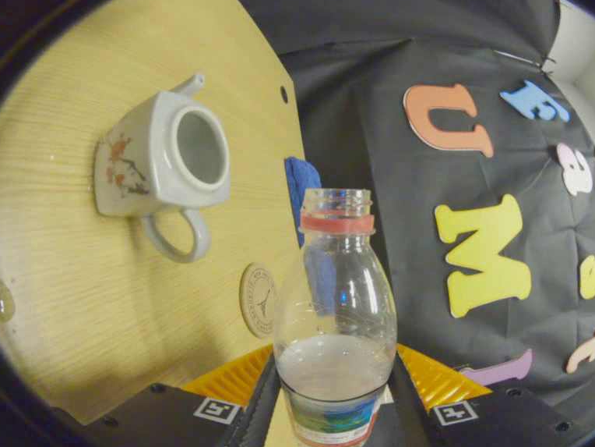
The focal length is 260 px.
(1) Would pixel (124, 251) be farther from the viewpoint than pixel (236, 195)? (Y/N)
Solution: N
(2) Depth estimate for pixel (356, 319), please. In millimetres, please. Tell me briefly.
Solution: Somewhere near 93mm.
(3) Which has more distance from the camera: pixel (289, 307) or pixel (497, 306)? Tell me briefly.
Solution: The farther one is pixel (497, 306).
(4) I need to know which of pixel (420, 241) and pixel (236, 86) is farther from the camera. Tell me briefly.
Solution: Pixel (420, 241) is deeper.
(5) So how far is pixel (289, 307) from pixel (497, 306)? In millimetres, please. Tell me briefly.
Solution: I'd say 795mm.
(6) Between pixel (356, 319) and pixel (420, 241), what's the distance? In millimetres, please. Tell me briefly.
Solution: About 651mm, straight-line.
